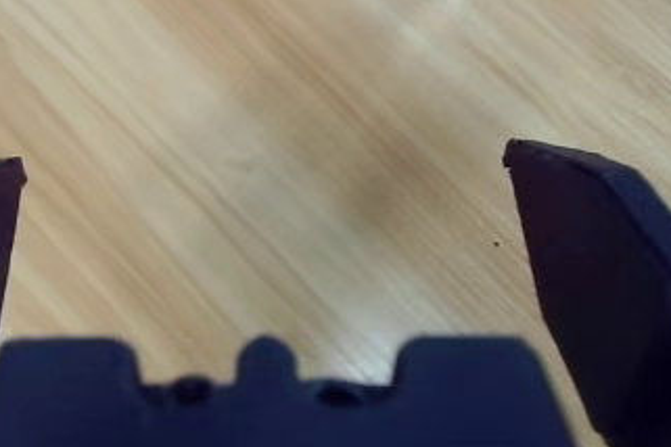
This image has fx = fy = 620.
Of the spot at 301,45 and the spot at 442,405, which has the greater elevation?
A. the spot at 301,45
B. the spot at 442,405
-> B
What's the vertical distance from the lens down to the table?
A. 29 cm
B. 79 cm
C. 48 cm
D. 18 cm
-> A
